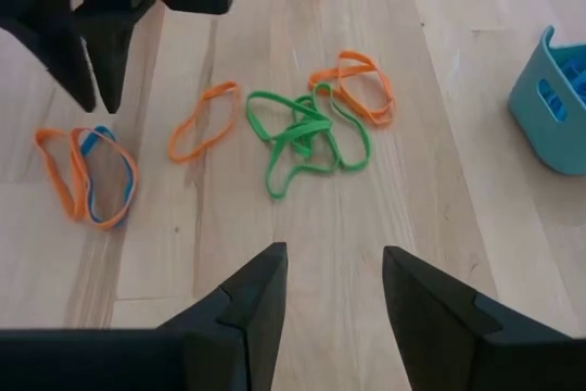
The teal basket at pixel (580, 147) lies roughly 0.213 m from the fingertips.
